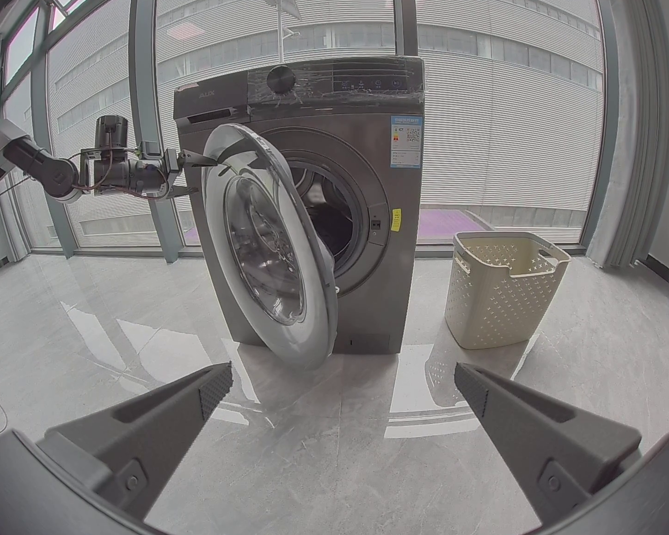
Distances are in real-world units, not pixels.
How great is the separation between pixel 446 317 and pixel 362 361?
0.380m

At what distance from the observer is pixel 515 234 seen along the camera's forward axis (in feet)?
2.562

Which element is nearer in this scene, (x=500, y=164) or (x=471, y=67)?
(x=471, y=67)

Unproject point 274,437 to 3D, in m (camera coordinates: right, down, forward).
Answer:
(-0.155, 0.448, 0.549)

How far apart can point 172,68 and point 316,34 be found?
0.870 m

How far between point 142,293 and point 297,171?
3.951ft

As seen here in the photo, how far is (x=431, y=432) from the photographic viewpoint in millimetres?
536

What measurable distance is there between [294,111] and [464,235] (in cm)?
69.1

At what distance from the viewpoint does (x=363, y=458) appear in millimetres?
499

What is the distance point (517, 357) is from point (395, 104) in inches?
34.48

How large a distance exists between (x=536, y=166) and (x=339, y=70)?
54.17 inches

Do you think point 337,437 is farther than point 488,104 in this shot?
No

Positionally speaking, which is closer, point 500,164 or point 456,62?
point 456,62

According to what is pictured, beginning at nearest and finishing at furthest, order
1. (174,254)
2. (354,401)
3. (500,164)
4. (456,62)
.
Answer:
(354,401)
(456,62)
(500,164)
(174,254)

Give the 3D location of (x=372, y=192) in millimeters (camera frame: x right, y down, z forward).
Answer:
(86, -166, 514)

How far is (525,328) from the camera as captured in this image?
0.699 m

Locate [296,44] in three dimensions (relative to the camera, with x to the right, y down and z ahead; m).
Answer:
(-0.198, -1.110, 0.894)

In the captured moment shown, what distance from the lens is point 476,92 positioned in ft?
2.980

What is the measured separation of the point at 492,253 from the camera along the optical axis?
0.818 m

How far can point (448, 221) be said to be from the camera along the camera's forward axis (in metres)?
1.299

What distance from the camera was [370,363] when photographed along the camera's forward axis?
75.8 cm

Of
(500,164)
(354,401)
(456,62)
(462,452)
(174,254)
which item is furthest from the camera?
(174,254)

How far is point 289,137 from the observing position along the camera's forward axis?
46.8 cm
